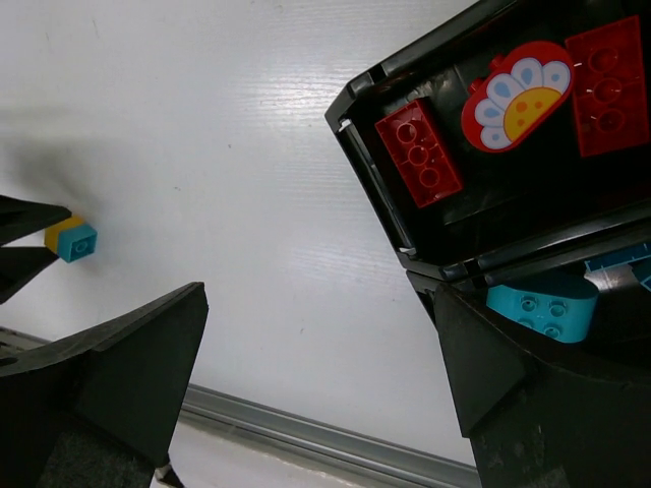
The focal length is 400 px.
Which half of the photo should I crop off to remove the blue-green block at pixel column 539, row 306, left or right?
[A] right [B] left
A
To lose sight of the blue-green block at pixel column 539, row 306 as quickly as possible by panning, which way should the camera go, left or right?
[A] right [B] left
B
